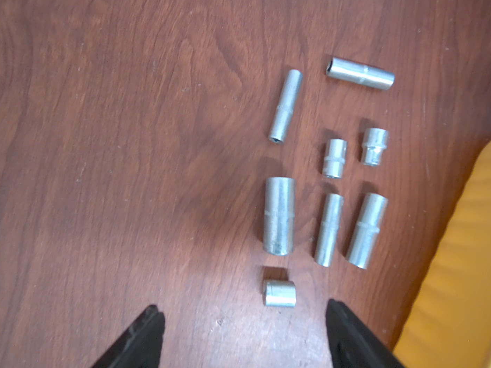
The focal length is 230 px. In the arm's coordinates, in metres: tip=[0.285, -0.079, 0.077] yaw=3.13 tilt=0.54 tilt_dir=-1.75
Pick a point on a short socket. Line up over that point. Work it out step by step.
Short socket: pixel (337, 147)
Spot straight below the gripper: (239, 259)
Offset right in the picture ≈ 0.066 m
Offset up in the picture ≈ 0.072 m
Picture right, in the arm's axes = (cos(yaw), sin(yaw)) = (cos(3.13), sin(3.13)) = (-1.000, 0.012)
Picture up, in the arm's axes = (-sin(yaw), cos(yaw)) = (-0.012, -1.000)
Move = offset right × picture right + offset up × picture up = 0.066 × (-1.000, 0.012) + 0.072 × (-0.012, -1.000) = (-0.067, -0.071) m
Target = tip + move = (0.285, -0.079) + (-0.067, -0.071) = (0.218, -0.150) m
Length of the move = √((-0.067)² + (-0.071)²) = 0.098 m
Lined up before moving (within 0.02 m)? 0.098 ≥ 0.02, so no
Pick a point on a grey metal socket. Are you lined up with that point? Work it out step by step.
Grey metal socket: pixel (293, 82)
Spot straight below the gripper: (239, 259)
Offset right in the picture ≈ 0.037 m
Offset up in the picture ≈ 0.113 m
Picture right, in the arm's axes = (cos(yaw), sin(yaw)) = (cos(3.13), sin(3.13)) = (-1.000, 0.012)
Picture up, in the arm's axes = (-sin(yaw), cos(yaw)) = (-0.012, -1.000)
Move = offset right × picture right + offset up × picture up = 0.037 × (-1.000, 0.012) + 0.113 × (-0.012, -1.000) = (-0.038, -0.113) m
Target = tip + move = (0.285, -0.079) + (-0.038, -0.113) = (0.247, -0.192) m
Length of the move = √((-0.038)² + (-0.113)²) = 0.119 m
Lined up (within 0.02 m)? 0.119 ≥ 0.02, so no
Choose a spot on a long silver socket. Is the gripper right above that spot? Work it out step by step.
Long silver socket: pixel (374, 205)
Spot straight below the gripper: (239, 259)
Offset right in the picture ≈ 0.092 m
Offset up in the picture ≈ 0.034 m
Picture right, in the arm's axes = (cos(yaw), sin(yaw)) = (cos(3.13), sin(3.13)) = (-1.000, 0.012)
Picture up, in the arm's axes = (-sin(yaw), cos(yaw)) = (-0.012, -1.000)
Move = offset right × picture right + offset up × picture up = 0.092 × (-1.000, 0.012) + 0.034 × (-0.012, -1.000) = (-0.092, -0.033) m
Target = tip + move = (0.285, -0.079) + (-0.092, -0.033) = (0.193, -0.112) m
Length of the move = √((-0.092)² + (-0.033)²) = 0.098 m
Lined up (within 0.02 m)? 0.098 ≥ 0.02, so no
